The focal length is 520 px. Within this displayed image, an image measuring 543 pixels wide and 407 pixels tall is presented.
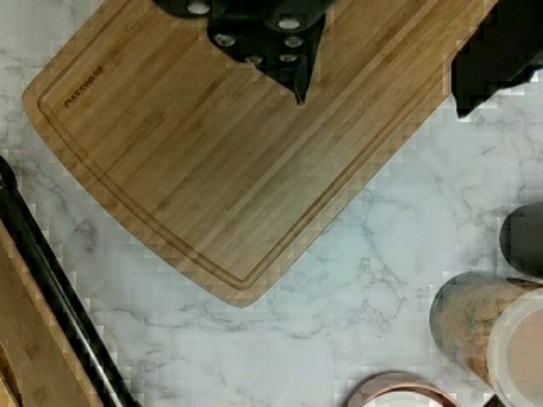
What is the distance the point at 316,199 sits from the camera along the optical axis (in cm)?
49.0

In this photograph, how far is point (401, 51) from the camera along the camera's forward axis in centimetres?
49.1

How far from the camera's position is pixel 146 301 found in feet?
1.669

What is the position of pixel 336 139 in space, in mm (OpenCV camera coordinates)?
(61, -60, 490)

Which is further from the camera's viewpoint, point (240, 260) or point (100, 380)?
point (240, 260)

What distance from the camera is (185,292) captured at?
0.508m

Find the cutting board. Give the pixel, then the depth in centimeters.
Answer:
(228, 160), 48.9 centimeters

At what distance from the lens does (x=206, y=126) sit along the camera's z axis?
48.9cm

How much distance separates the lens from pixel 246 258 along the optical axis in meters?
0.490

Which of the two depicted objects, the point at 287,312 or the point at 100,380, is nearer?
the point at 100,380

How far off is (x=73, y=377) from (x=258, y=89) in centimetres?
31.0

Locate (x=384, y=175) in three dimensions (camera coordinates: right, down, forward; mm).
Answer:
(109, -27, 503)

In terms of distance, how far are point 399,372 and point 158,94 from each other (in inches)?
13.67

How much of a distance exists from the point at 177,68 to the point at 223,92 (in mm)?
48

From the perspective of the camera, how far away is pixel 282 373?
50.5cm

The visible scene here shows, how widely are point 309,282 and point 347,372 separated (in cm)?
9.3

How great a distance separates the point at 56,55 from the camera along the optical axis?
491 millimetres

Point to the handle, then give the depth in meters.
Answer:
(41, 262), 0.418 meters
